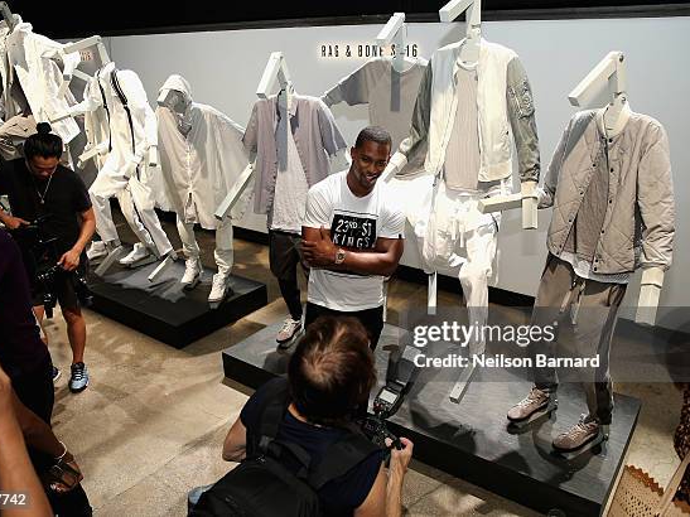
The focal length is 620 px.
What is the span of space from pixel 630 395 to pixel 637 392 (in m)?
0.08

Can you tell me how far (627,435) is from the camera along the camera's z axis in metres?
3.01

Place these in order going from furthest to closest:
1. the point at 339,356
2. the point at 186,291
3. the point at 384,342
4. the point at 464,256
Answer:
the point at 186,291 → the point at 384,342 → the point at 464,256 → the point at 339,356

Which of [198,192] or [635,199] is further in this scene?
[198,192]

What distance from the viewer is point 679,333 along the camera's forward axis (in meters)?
3.52

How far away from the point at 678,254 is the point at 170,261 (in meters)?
3.79

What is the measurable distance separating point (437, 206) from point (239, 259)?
10.7ft

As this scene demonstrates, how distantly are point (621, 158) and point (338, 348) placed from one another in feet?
5.25

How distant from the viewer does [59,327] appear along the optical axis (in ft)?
15.4

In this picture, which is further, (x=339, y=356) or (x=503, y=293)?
(x=503, y=293)

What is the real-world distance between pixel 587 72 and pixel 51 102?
13.4 ft

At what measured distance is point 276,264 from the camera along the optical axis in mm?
3867

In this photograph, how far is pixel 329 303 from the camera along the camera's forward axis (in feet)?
9.17

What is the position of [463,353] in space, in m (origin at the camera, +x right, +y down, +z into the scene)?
(0.62, 0.50, 3.27)

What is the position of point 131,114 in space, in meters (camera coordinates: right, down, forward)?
(-1.55, -1.05, 4.47)

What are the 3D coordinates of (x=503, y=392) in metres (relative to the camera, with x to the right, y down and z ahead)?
(0.85, 0.72, 3.34)

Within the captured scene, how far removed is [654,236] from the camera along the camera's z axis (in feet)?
8.00

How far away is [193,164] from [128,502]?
2311 millimetres

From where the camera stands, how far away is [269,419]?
1599 mm

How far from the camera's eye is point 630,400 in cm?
329

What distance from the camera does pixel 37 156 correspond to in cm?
318

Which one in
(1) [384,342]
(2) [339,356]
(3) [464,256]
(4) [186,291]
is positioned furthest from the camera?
(4) [186,291]
